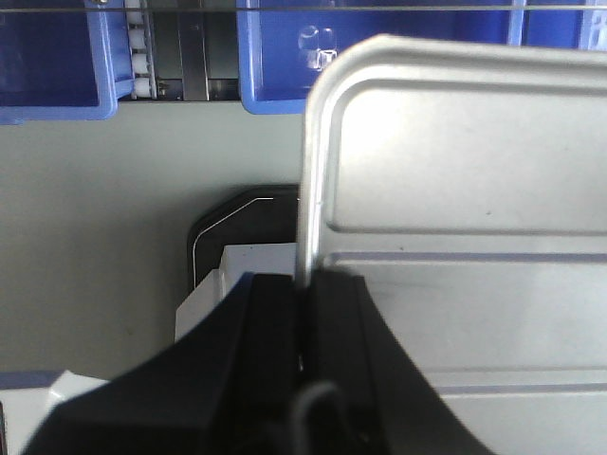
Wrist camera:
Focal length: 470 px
| nearer the camera, the spot at pixel [212, 152] or the spot at pixel [41, 415] | spot at pixel [41, 415] |
| d(the spot at pixel [359, 431], the spot at pixel [476, 386]) (centimeters) | 10 |
| distance camera to the spot at pixel [590, 309] (centimeters) | 15 |
| lens-to-spot at pixel [308, 436] distance (centimeters) | 7 |
